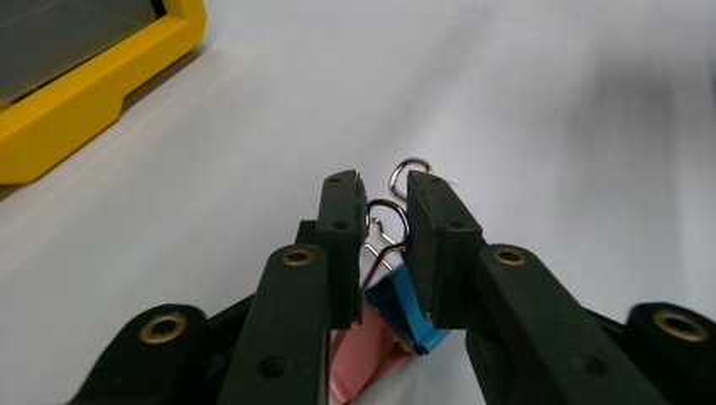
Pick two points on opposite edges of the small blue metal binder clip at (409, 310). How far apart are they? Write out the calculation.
Real size ≈ 2.2 cm
Edge pixels: (382, 278), (438, 343)
Size in pixels = √((438 - 382)² + (343 - 278)²) = 86 px
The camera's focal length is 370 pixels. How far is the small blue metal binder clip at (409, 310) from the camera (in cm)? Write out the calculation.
Distance = focal length · real size / size in pixels = 370 · 2.2 / 86 = 9.5 cm
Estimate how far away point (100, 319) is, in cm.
12.7
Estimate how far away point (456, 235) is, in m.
0.077
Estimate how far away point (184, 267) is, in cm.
13.9
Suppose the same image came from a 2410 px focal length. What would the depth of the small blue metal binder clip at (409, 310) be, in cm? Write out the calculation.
Distance = focal length · real size / size in pixels = 2410 · 2.2 / 86 = 61.7 cm
